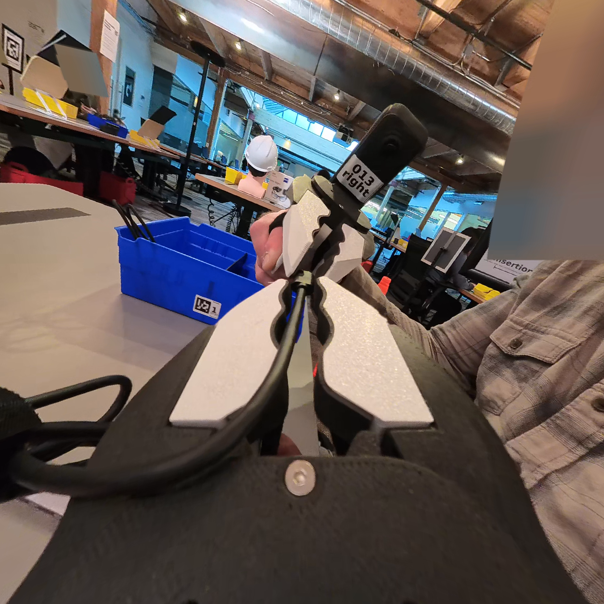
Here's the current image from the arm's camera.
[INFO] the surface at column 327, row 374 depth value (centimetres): 7
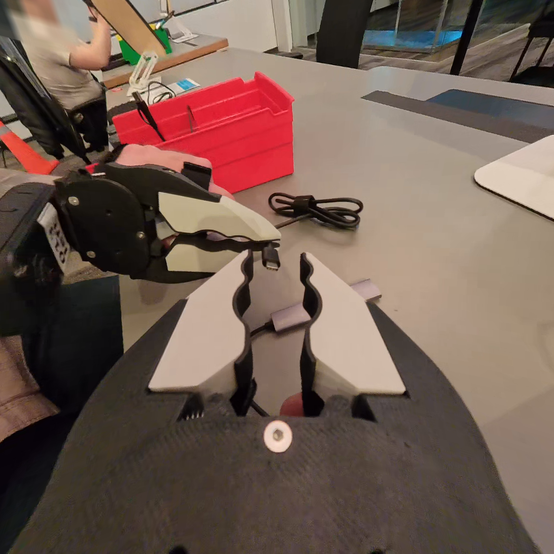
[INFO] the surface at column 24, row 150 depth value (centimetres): 242
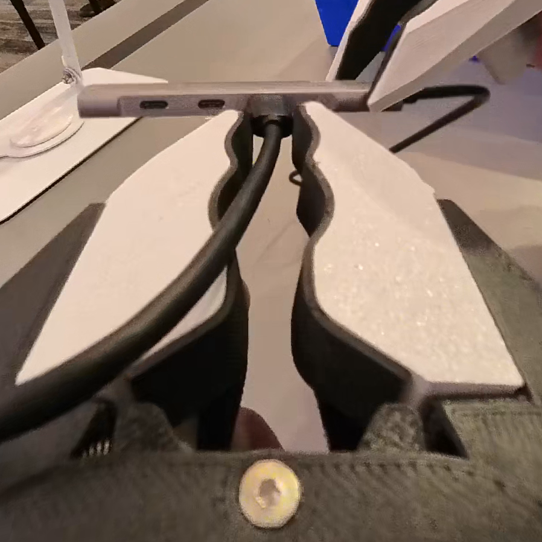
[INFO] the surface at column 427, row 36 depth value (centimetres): 14
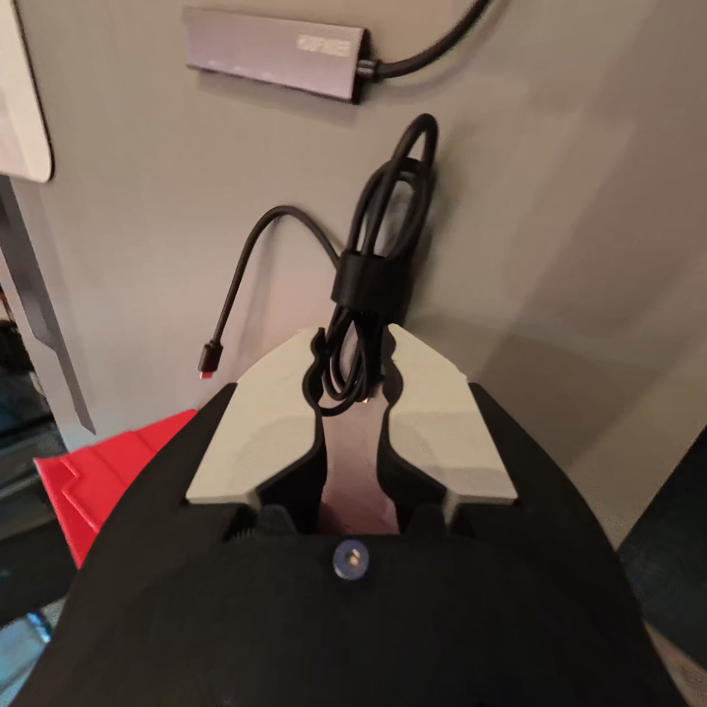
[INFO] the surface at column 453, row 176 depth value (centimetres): 12
